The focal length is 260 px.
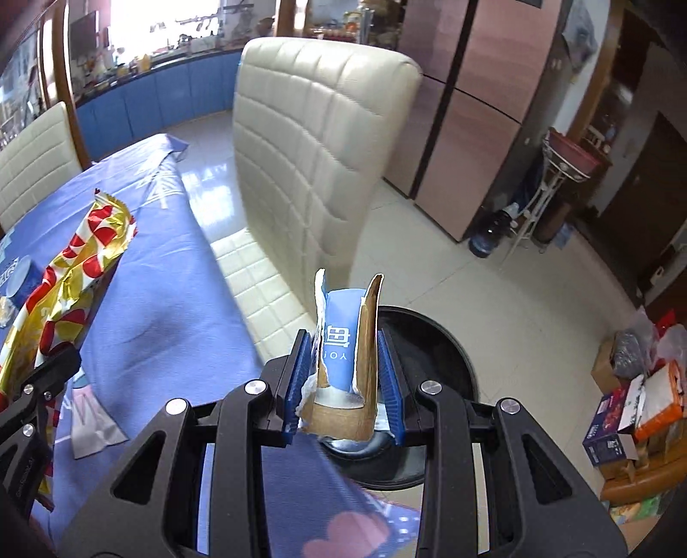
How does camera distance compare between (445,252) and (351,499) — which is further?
(445,252)

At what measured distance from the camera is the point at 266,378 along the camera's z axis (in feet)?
0.279

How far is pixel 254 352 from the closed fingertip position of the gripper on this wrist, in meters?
0.123

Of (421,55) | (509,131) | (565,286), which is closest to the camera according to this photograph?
(509,131)

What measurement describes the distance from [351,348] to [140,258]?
28.0 centimetres

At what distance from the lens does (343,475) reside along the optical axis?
169 mm

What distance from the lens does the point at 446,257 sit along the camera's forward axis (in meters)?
1.377

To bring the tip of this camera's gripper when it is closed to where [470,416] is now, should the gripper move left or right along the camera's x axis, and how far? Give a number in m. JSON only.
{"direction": "right", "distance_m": 0.038}

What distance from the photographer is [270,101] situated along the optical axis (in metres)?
0.344

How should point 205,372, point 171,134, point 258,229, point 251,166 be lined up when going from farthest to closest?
point 171,134
point 258,229
point 251,166
point 205,372

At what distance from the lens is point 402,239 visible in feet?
4.613

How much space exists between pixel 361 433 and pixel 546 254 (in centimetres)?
216.9

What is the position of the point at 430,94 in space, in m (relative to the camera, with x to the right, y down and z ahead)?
(0.459, -0.953, 1.095)

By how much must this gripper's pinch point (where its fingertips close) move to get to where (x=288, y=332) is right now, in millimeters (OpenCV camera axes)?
(-116, 83, 420)

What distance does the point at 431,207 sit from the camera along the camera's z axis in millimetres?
1476

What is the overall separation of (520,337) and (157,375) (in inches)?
57.54

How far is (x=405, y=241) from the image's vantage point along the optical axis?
1.403 metres

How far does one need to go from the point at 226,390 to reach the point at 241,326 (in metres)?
0.068

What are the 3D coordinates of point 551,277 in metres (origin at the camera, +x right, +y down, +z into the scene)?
(1.479, 0.011, 1.441)

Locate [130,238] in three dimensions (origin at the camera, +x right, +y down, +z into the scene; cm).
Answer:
(-10.6, -1.9, 10.1)

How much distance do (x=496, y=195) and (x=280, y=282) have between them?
125.7cm

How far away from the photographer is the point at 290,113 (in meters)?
0.318

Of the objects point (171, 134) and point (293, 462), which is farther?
point (171, 134)

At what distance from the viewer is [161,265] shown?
0.794ft

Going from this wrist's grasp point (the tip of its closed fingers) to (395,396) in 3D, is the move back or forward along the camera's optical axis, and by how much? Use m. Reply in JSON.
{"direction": "back", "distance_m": 0.053}

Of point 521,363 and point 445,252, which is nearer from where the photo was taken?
point 521,363

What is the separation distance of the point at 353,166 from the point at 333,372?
0.211 m
